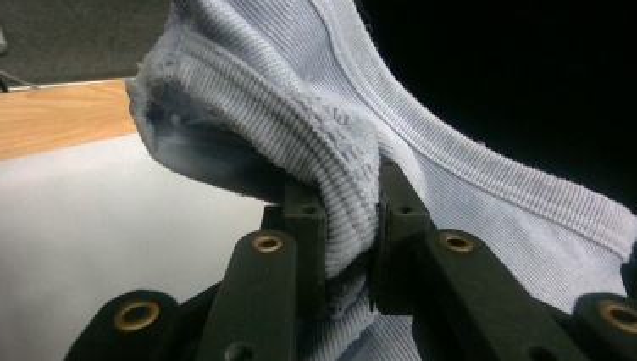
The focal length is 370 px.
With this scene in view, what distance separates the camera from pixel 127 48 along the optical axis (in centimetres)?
128.2

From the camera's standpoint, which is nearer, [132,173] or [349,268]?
[349,268]

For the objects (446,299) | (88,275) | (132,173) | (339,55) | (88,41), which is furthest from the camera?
(88,41)

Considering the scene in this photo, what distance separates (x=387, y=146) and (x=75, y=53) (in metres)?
1.41

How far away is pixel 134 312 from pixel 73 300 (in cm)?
23.7

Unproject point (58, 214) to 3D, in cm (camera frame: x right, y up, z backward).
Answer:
(-19.7, -2.6, -27.1)

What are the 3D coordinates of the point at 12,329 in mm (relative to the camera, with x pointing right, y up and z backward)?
(-189, -92, -220)

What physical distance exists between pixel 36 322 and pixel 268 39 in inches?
9.74

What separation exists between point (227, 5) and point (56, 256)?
0.824ft

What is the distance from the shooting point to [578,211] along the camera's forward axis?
110 millimetres

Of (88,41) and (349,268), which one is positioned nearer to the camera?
(349,268)

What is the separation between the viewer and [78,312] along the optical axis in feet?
0.79

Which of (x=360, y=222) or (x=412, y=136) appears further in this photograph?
(x=412, y=136)

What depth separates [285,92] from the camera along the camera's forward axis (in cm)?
8.6

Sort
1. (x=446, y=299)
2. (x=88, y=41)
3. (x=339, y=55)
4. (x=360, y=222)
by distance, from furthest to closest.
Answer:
(x=88, y=41)
(x=339, y=55)
(x=360, y=222)
(x=446, y=299)

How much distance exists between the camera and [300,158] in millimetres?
88

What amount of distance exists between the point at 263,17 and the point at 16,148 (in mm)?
327

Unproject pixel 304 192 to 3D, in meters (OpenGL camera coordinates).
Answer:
(-0.003, -0.003, -0.088)

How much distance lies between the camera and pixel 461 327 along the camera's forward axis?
0.187 feet

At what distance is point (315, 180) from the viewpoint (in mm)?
88

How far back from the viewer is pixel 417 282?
0.08 m

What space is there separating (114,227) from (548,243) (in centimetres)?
28.5

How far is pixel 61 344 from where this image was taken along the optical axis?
22.6cm
